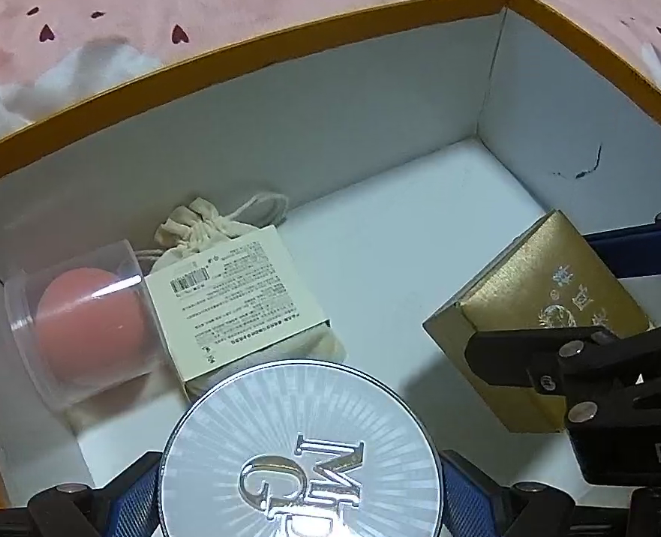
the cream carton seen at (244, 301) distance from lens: 0.248 meters
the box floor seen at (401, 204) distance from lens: 0.320 meters
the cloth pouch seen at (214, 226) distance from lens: 0.271 meters
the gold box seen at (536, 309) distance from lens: 0.181 meters
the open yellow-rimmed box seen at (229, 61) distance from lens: 0.225 meters
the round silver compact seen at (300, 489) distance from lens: 0.132 meters
